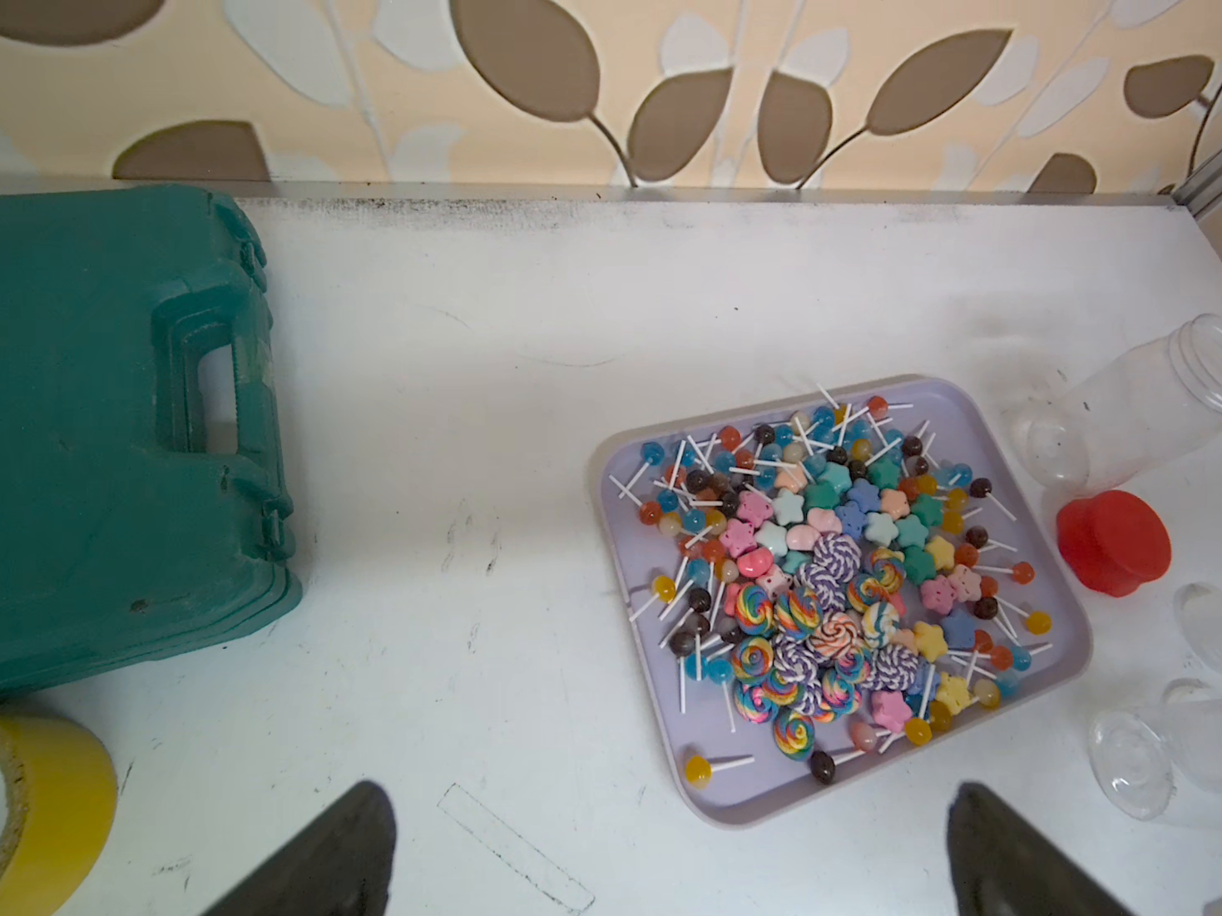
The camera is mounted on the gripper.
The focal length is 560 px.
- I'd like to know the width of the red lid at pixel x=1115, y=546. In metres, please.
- 0.073 meters or so.
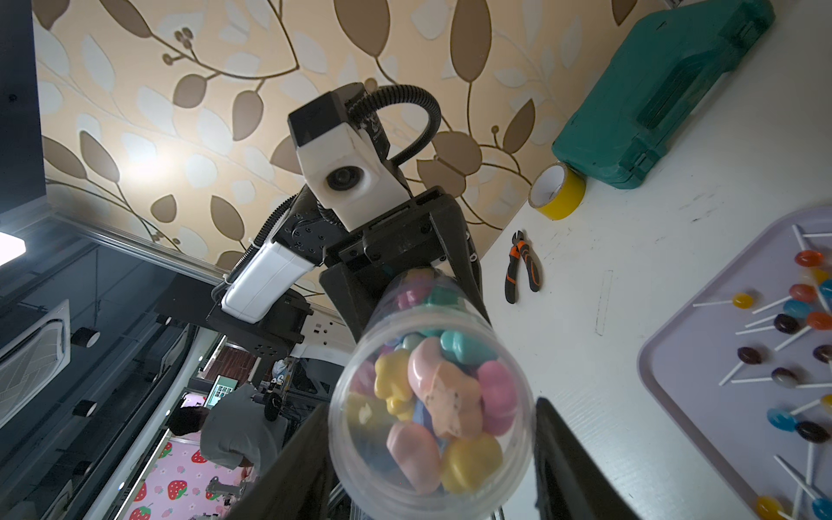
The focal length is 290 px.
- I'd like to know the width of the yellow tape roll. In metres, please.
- 0.097 meters or so.
